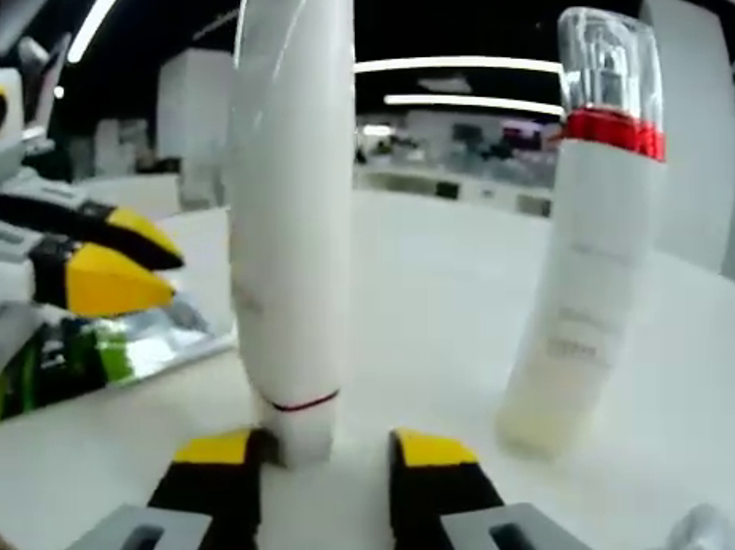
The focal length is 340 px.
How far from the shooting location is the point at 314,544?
0.079 metres

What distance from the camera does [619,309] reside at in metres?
0.089

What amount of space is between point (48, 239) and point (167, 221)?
1.575ft

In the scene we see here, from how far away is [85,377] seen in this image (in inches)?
4.99

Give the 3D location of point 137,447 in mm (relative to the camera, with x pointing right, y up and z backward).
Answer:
(-91, -70, -100)

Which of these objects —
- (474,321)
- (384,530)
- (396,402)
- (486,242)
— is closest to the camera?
(384,530)

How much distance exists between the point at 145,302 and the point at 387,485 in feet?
0.396

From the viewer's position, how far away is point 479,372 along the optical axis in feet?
0.573

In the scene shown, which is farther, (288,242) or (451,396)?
(451,396)

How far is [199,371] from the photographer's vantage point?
15.6 centimetres

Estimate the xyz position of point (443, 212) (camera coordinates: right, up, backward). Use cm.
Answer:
(16.2, 13.3, -70.2)

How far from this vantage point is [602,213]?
86 mm

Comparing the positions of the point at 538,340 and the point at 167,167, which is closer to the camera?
the point at 538,340

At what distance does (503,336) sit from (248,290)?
185 millimetres

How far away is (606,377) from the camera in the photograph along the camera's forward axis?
97 mm

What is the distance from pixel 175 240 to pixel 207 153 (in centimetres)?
410.7

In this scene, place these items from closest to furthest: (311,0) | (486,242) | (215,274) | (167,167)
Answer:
1. (311,0)
2. (215,274)
3. (486,242)
4. (167,167)

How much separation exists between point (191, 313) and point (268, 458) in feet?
0.444

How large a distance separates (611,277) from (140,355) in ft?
0.721

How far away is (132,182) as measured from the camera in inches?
63.29

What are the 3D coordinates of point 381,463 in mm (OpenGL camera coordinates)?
(7, -72, -115)

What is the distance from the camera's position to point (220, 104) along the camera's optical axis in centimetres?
368.9

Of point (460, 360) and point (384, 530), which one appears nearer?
point (384, 530)
